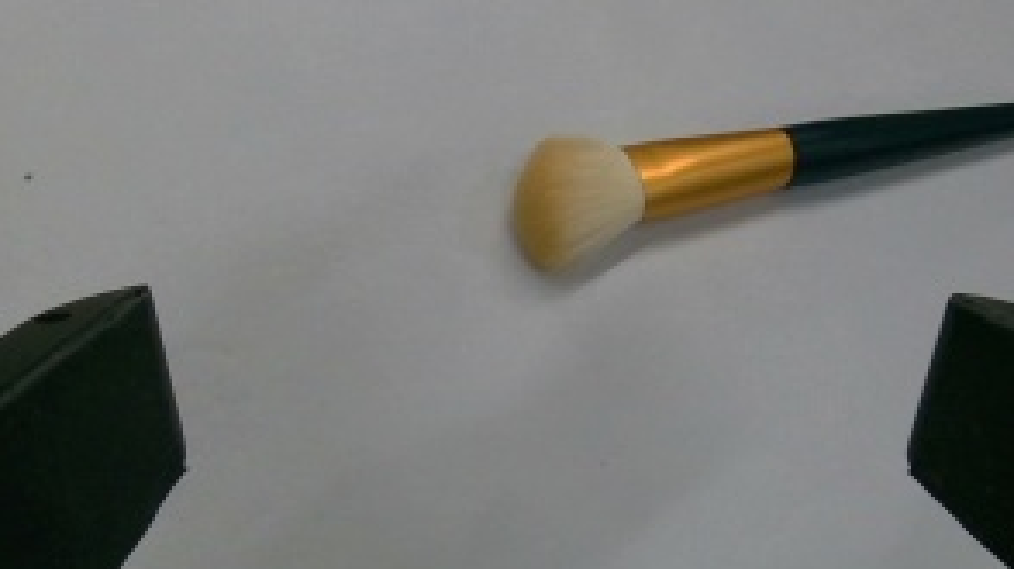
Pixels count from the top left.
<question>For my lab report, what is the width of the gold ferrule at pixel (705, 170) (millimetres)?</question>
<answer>About 19 millimetres.</answer>
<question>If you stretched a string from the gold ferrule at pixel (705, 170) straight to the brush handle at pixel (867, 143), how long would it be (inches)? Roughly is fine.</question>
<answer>Around 2 inches, point to point.</answer>
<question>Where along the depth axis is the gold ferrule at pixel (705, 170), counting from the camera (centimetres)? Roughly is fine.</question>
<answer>Close to 20 centimetres.</answer>
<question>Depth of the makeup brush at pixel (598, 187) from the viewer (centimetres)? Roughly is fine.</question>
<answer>About 19 centimetres.</answer>
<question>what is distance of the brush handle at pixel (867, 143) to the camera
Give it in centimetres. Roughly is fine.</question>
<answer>Around 21 centimetres.</answer>
